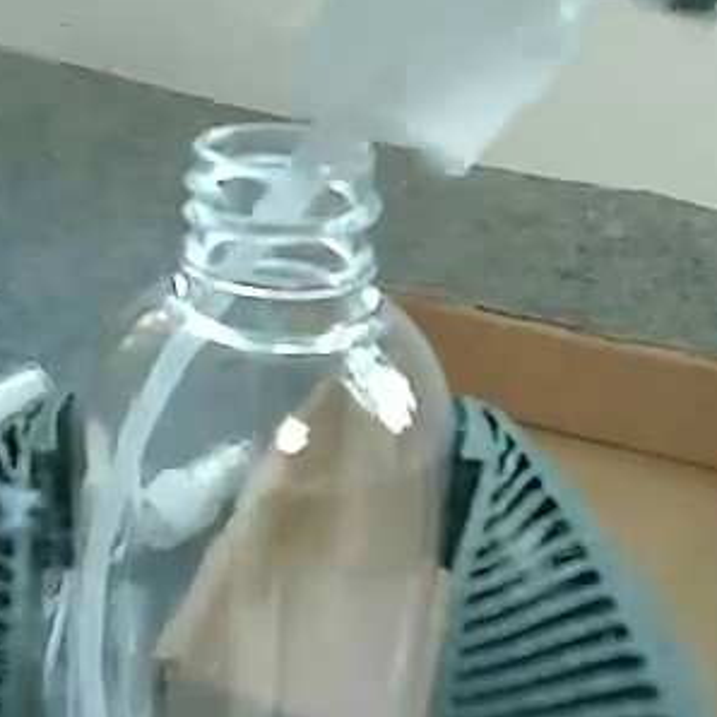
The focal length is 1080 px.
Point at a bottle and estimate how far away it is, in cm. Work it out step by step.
Pixel: (261, 424)
Edge pixels: (77, 456), (449, 467)
Size in the image = sqrt((449 - 77)^2 + (467 - 456)^2) = 372 px
Real size: about 3.9 cm
Depth = focal length * real size / size in the image = 1080 * 3.9 / 372 = 11.3 cm
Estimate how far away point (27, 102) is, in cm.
56.1
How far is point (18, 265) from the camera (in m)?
0.435
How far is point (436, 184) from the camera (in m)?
0.495
